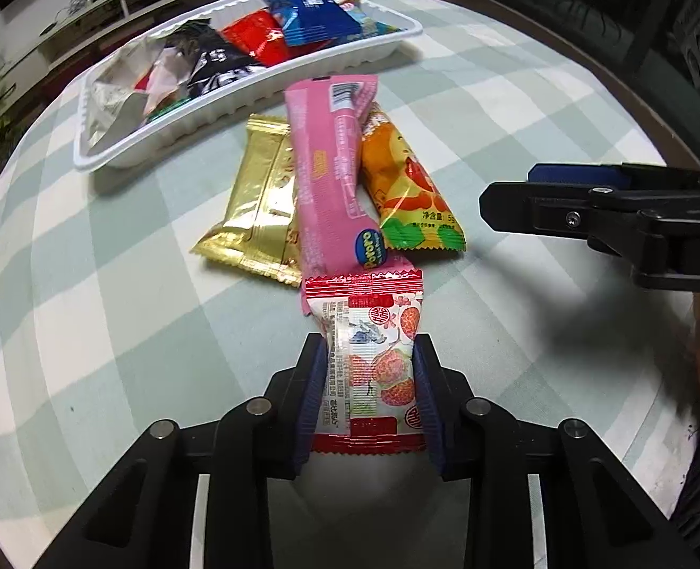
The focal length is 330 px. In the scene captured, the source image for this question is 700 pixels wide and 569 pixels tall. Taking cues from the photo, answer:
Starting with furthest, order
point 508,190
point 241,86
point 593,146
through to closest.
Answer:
1. point 593,146
2. point 241,86
3. point 508,190

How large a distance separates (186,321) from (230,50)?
0.576ft

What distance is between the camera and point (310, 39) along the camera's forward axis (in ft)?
0.563

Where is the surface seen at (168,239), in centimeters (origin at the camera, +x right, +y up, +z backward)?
(-9.3, 2.1, -14.8)

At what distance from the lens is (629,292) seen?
0.137m

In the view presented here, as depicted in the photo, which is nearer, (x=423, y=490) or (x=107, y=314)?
(x=423, y=490)

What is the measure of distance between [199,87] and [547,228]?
0.680 ft

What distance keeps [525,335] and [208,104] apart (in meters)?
0.212

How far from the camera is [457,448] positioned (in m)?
0.065

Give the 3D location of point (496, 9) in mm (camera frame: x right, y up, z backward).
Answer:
(948, 1805, -1424)

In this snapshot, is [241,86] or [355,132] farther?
[241,86]

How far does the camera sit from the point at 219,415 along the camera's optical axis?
0.383ft

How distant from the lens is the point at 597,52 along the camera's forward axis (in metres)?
1.243

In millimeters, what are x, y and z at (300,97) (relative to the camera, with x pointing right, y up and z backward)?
(-23, 83, -129)

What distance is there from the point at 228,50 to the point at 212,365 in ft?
0.641

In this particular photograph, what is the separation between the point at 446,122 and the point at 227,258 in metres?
0.155

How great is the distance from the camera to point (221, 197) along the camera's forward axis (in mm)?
159

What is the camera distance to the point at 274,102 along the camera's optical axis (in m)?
0.188

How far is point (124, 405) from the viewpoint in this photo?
0.376ft

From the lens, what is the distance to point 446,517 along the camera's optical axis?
0.100 m

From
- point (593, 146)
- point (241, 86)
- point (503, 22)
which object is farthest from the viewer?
point (503, 22)

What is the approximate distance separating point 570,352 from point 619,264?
72mm

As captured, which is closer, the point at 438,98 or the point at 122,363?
the point at 122,363
